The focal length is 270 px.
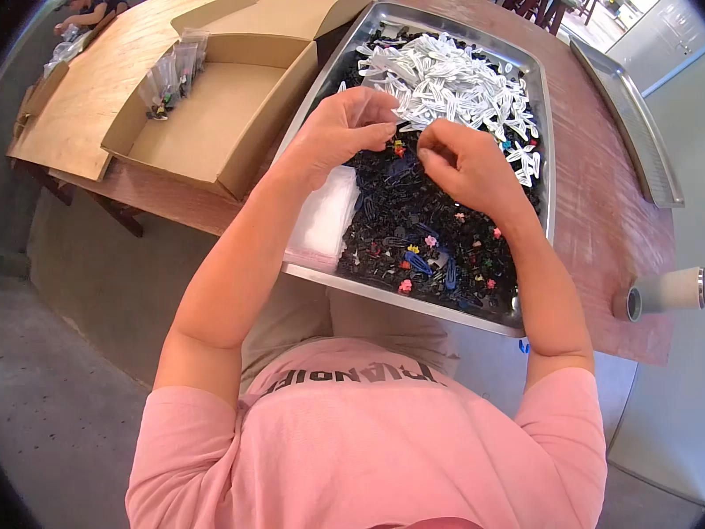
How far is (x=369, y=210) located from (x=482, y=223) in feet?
0.49

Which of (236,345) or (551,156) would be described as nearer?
(236,345)

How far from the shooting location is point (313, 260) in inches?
12.42

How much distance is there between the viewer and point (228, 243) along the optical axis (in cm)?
23.8

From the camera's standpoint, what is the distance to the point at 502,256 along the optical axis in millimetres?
326

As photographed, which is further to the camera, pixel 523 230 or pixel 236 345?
pixel 236 345

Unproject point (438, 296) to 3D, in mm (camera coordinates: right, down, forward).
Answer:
(110, 40, 334)

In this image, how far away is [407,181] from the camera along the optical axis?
0.34 metres

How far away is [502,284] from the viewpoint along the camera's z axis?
1.093ft

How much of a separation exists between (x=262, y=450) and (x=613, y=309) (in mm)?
590

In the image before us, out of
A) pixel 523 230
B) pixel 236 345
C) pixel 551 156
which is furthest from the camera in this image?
pixel 551 156

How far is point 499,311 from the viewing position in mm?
334

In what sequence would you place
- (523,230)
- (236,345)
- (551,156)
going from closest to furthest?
(523,230)
(236,345)
(551,156)

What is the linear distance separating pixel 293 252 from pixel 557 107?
60.8 centimetres

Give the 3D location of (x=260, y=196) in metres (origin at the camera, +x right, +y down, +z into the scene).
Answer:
(-0.084, -0.062, 0.233)

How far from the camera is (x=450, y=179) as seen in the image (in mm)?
243

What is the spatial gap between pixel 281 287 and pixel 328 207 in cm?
23.5

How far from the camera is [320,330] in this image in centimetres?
51.4

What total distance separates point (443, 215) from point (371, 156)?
123mm

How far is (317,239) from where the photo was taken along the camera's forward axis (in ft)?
1.08

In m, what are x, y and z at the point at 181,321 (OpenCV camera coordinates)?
(-0.183, 0.059, 0.243)

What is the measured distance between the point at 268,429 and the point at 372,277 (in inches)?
8.33
